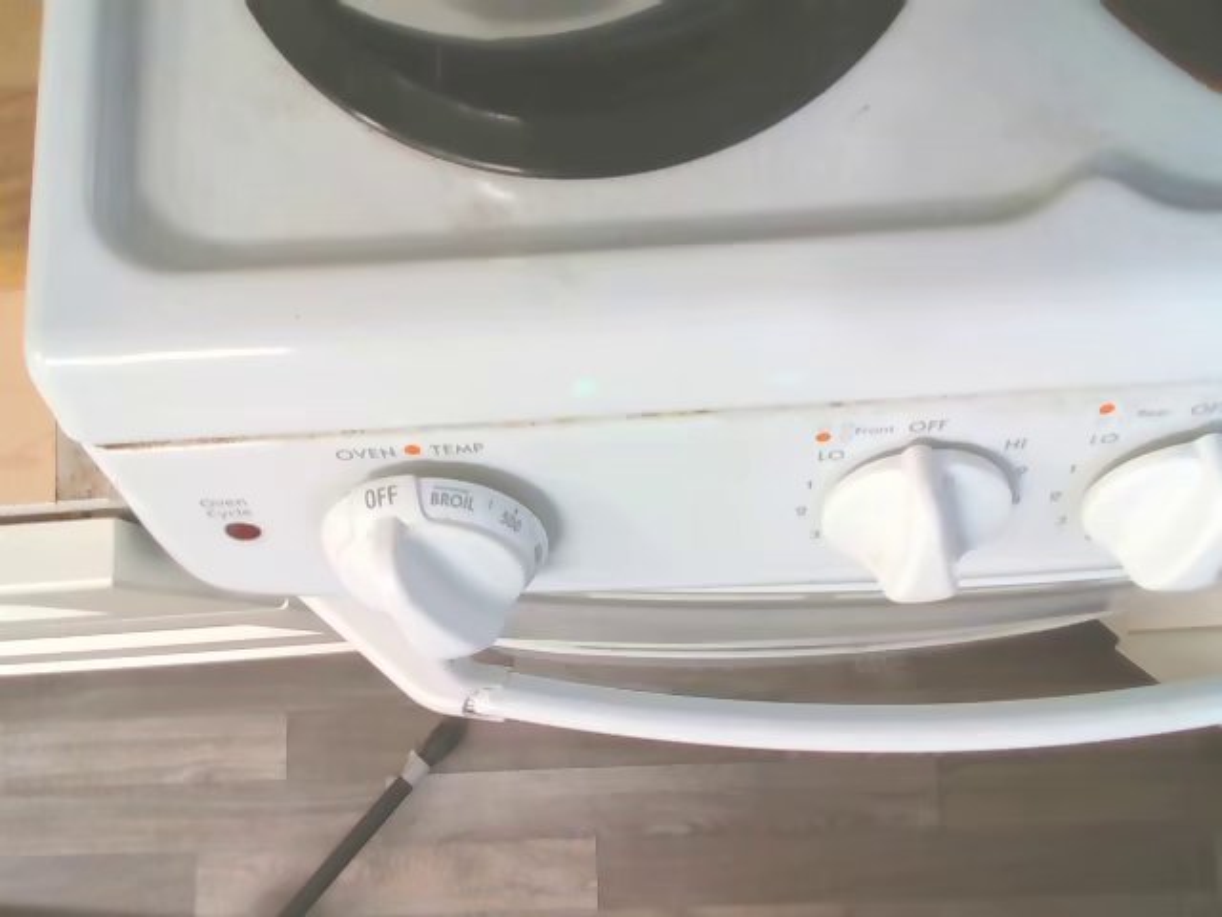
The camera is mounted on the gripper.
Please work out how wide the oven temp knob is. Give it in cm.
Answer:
5.6 centimetres
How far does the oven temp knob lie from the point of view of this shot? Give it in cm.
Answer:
29.5 centimetres
